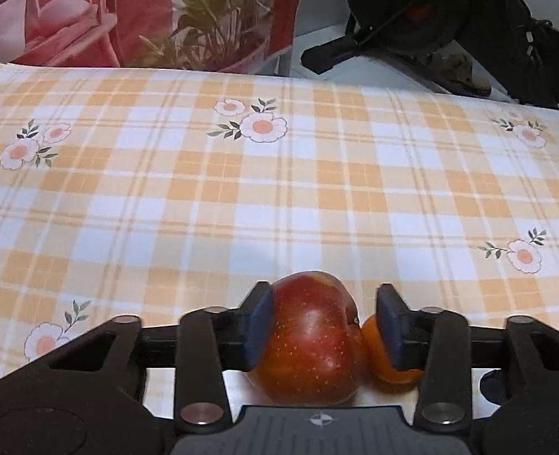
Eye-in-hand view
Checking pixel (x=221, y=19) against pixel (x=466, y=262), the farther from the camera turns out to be pixel (x=221, y=19).
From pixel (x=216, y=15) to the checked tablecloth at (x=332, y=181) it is 0.572 m.
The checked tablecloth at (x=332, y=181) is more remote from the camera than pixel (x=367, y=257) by 0.039 m.
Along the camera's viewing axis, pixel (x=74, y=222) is 0.255 m out.
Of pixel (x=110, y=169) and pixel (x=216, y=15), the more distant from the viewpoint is pixel (x=216, y=15).
